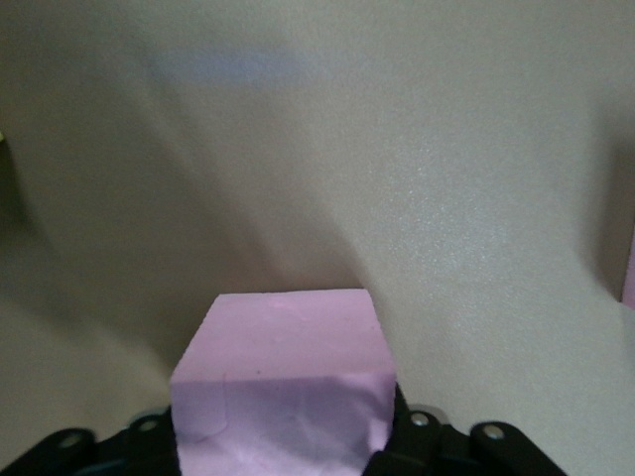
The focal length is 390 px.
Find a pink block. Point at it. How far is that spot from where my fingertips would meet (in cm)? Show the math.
Where the fingertips would meet: pixel (294, 379), depth ~ 16.4 cm
Pink block: pixel (283, 381), depth ~ 10.4 cm
Ahead = object depth - fingertip depth = 10.4 - 16.4 = -6.0 cm
Right of the fingertips ~ 0.1 cm
Down from the fingertips ~ -2.1 cm
Total distance = sqrt(ahead**2 + right**2 + down**2) = sqrt((-6.0)**2 + 0.1**2 + (-2.1)**2) = 6.4 cm
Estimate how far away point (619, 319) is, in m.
0.173
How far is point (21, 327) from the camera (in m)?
0.161
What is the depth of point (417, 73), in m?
0.143
